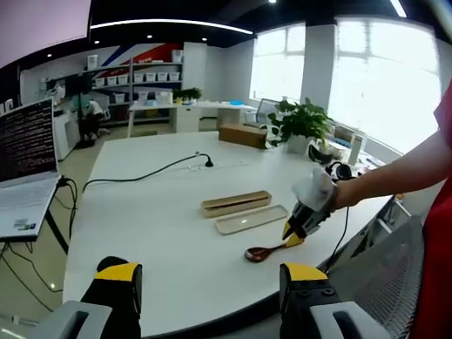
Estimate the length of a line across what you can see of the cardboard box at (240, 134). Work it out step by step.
Real size ~ 30.1 cm
Opposite edges: (219, 129), (265, 140)
Size in pixels = sqrt((265 - 219)**2 + (140 - 129)**2) = 47 px
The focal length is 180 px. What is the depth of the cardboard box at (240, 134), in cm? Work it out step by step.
Distance from the camera = focal length * real size / size in pixels = 180 * 30.1 / 47 = 115.3 cm
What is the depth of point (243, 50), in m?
4.315
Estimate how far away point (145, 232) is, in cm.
44.3
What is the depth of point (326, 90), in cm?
231.2
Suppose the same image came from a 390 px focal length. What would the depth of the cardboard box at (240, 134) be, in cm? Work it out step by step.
Distance from the camera = focal length * real size / size in pixels = 390 * 30.1 / 47 = 249.8 cm
